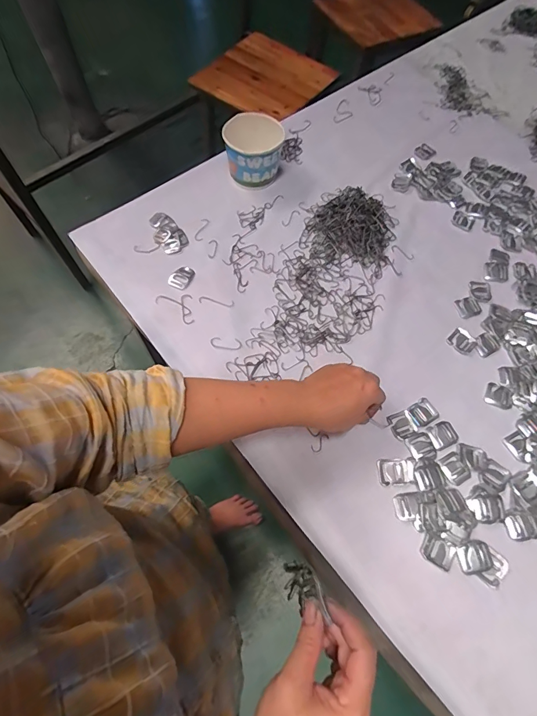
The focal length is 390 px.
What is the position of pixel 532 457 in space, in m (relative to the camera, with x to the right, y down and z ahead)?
(0.321, 0.121, 0.478)

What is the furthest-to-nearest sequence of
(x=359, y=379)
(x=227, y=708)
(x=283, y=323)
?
(x=283, y=323) → (x=359, y=379) → (x=227, y=708)

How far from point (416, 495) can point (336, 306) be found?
0.268 meters

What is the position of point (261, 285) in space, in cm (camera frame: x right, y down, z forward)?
(-1.1, -10.5, 57.3)

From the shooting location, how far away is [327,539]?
454 mm

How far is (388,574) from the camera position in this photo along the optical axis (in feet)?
1.411

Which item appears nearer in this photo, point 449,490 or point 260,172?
point 449,490

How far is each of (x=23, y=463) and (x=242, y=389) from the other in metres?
0.197

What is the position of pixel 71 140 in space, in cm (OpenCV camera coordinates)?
(-90.9, -99.9, 180.5)

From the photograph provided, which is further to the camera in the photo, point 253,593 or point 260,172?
point 253,593

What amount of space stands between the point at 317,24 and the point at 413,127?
1014mm

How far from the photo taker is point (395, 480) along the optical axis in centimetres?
46.4

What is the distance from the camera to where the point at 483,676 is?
39.1 cm

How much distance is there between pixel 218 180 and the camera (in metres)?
0.650

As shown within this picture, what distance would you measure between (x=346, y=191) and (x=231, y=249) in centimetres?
20.1

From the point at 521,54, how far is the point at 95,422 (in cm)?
108.9

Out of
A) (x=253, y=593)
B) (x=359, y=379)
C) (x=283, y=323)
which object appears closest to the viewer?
(x=359, y=379)

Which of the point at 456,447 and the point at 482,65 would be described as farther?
the point at 482,65

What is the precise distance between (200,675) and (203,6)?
2934mm

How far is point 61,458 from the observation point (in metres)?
0.273

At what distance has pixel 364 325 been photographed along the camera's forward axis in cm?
55.2

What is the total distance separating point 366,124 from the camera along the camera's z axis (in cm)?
73.0

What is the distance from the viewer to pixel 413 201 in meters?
0.651
